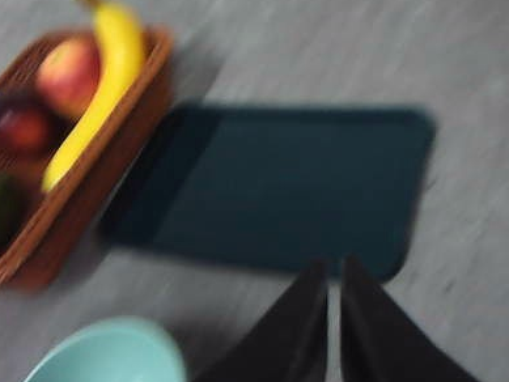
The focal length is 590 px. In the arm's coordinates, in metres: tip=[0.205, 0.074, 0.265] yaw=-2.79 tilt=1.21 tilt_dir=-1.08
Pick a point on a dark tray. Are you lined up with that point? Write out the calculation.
Dark tray: pixel (275, 183)
Spot straight below the gripper: below the picture
Offset right in the picture ≈ -0.127 m
Offset up in the picture ≈ 0.251 m
Picture right, in the arm's axes = (cos(yaw), sin(yaw)) = (cos(-2.79), sin(-2.79)) = (-0.939, -0.344)
Picture up, in the arm's axes = (-sin(yaw), cos(yaw)) = (0.344, -0.939)
Move = offset right * picture right + offset up * picture up = -0.127 * (-0.939, -0.344) + 0.251 * (0.344, -0.939) = (0.206, -0.192) m
New position = tip + move = (0.205, 0.074) + (0.206, -0.192) = (0.411, -0.118) m
Length of the move = sqrt(0.206^2 + (-0.192)^2) = 0.282 m
Lined up (within 0.02 m)? 0.282 >= 0.02, so no
